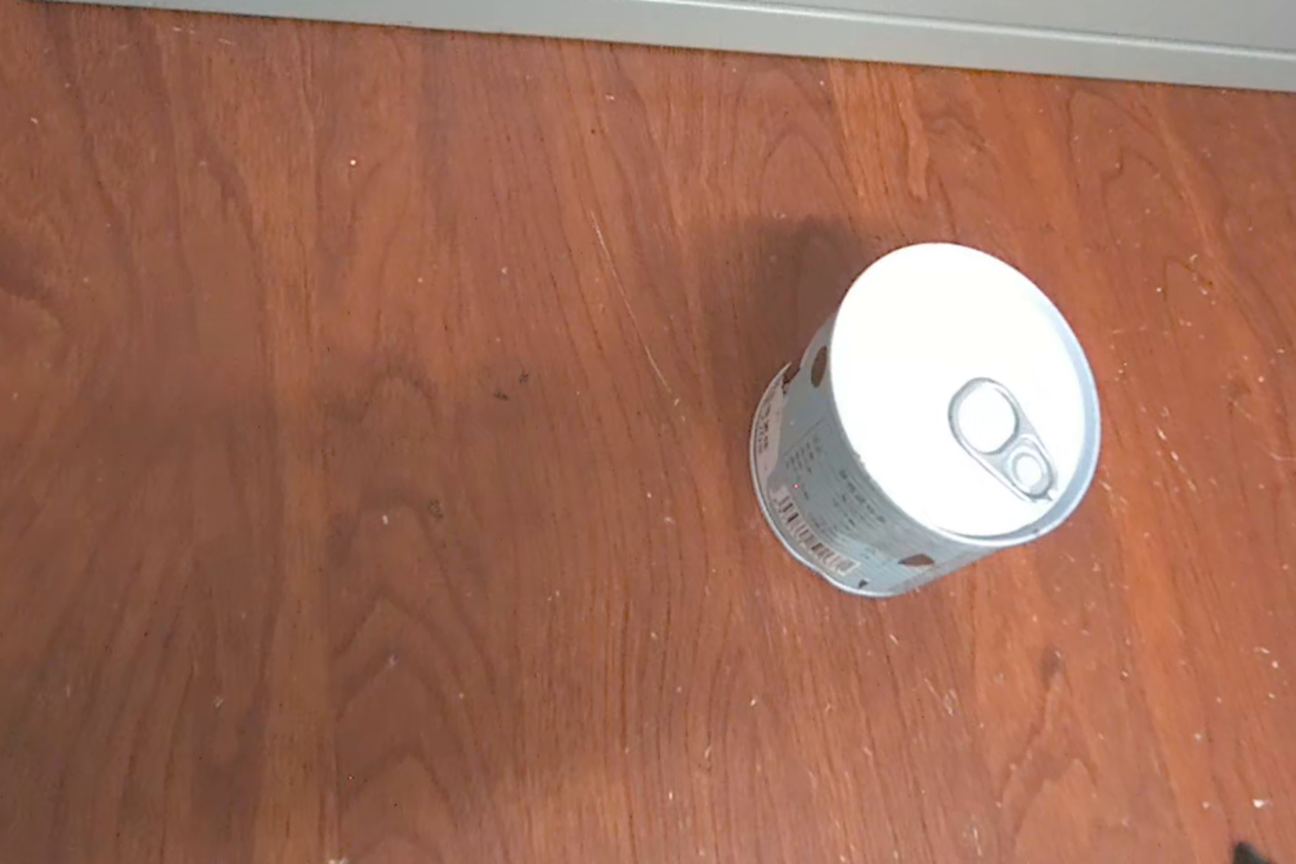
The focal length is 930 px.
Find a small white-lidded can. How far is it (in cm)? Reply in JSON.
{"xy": [926, 427], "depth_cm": 22.7}
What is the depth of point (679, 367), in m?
0.28
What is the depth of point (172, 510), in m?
0.23
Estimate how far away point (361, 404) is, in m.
0.25
